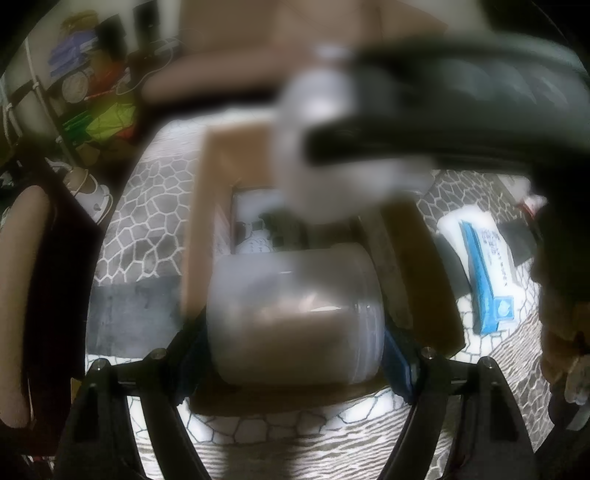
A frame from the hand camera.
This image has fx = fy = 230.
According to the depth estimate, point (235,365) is 86 mm from the camera.
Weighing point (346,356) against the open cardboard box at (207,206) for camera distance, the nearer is point (346,356).
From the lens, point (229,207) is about 223 mm away.
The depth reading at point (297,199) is 108 mm.
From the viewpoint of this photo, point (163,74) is 637 mm away.
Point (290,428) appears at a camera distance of 163 mm.
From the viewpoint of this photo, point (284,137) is 100 mm away.
